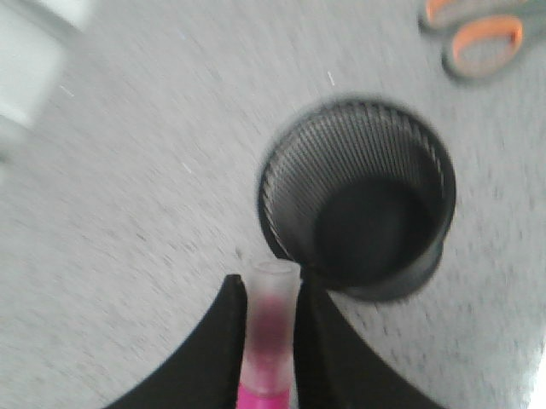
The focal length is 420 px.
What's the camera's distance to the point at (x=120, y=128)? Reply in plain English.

The point at (x=120, y=128) has a depth from the camera of 38.7 cm.

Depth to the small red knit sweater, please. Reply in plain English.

I don't see the small red knit sweater anywhere in the frame.

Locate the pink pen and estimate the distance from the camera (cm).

(x=271, y=328), 11.4 cm

